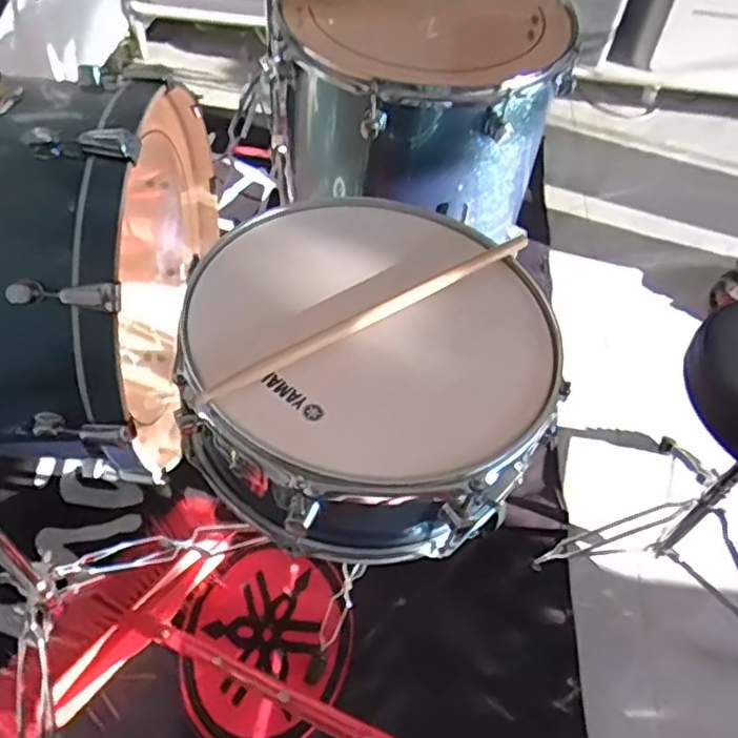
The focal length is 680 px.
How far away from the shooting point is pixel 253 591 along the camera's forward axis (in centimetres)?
106.3

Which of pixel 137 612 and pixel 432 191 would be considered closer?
pixel 137 612

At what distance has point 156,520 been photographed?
1025 mm

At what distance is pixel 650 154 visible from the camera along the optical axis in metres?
1.80

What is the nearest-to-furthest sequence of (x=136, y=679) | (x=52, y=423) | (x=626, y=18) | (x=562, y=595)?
(x=52, y=423) → (x=136, y=679) → (x=562, y=595) → (x=626, y=18)

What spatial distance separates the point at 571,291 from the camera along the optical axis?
62.70 inches

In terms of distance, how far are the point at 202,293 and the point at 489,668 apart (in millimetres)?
715

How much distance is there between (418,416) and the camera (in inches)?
23.63

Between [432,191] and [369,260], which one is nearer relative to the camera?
[369,260]

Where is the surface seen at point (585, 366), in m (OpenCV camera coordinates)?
(0.540, -0.007, 1.711)

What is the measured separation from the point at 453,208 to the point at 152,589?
2.189 feet

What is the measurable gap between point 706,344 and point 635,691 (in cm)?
61.6

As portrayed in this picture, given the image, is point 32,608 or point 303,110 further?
point 303,110

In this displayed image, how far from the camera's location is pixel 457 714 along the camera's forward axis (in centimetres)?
97.7

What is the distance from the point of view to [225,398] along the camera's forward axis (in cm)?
57.2

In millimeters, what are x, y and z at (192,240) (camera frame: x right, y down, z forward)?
(-318, -233, 1238)

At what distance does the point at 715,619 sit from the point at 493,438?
2.308 feet

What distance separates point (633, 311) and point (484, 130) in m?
0.81

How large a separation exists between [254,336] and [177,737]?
61.0cm

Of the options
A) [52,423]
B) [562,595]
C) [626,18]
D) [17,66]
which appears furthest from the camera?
[626,18]

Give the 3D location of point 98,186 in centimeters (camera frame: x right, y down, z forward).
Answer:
(-30.2, -20.4, 76.4)

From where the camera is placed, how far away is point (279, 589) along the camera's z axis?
106.5cm

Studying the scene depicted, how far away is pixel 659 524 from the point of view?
1071 mm
